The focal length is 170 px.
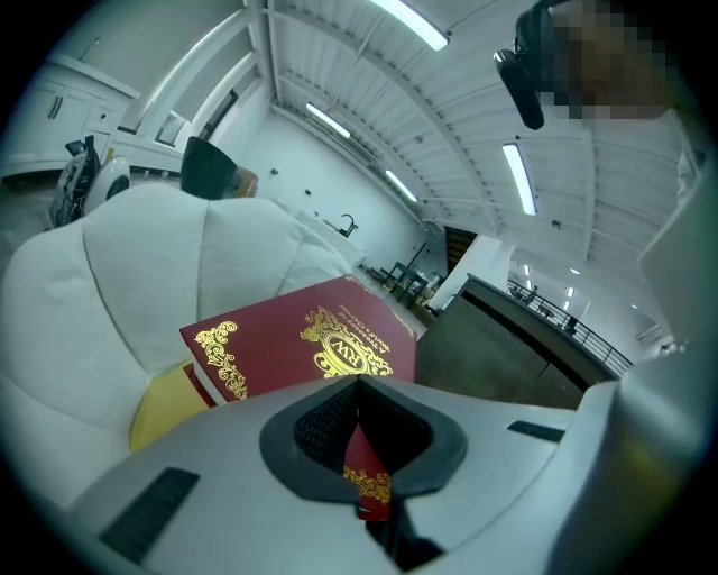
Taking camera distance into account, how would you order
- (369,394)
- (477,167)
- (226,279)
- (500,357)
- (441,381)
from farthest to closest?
(477,167) → (441,381) → (500,357) → (226,279) → (369,394)

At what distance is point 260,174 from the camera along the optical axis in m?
3.651

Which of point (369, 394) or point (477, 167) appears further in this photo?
point (477, 167)

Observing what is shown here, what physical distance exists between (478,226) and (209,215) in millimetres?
4867

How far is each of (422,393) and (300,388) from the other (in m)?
0.065

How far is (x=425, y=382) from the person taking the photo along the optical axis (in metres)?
0.512

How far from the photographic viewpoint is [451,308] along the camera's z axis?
55.7 centimetres

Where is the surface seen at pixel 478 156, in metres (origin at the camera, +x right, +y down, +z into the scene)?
(2.228, -2.445, 2.256)

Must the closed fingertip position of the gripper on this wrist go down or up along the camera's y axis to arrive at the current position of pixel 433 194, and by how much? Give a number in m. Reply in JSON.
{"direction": "up", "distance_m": 2.796}

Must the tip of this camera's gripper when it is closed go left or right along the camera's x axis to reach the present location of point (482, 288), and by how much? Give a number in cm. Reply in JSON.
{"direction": "right", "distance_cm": 41.4}

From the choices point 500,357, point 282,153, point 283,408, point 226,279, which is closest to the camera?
point 283,408

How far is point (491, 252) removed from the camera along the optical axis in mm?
3144

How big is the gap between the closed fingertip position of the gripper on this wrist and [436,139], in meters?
4.171

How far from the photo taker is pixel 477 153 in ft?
7.257

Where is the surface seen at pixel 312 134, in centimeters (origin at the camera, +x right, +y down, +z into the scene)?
(-118.5, -407.7, 346.5)

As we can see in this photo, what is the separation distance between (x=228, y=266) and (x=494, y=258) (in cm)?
417.2

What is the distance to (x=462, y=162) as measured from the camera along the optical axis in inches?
99.05

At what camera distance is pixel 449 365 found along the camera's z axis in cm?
48.1

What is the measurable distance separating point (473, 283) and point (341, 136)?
5.276 metres

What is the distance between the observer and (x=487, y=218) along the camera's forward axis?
335.8 cm

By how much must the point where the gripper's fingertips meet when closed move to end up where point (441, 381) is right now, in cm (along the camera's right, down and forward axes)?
(26.2, 24.4, 36.5)

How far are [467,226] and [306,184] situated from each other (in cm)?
443.6

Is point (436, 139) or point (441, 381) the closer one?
point (441, 381)

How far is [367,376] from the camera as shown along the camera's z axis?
98mm

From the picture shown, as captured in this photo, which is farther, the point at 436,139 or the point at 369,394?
the point at 436,139

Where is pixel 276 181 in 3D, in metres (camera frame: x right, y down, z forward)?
(-2.192, -2.919, 3.891)

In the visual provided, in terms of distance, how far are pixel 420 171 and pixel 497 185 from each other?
2.144m
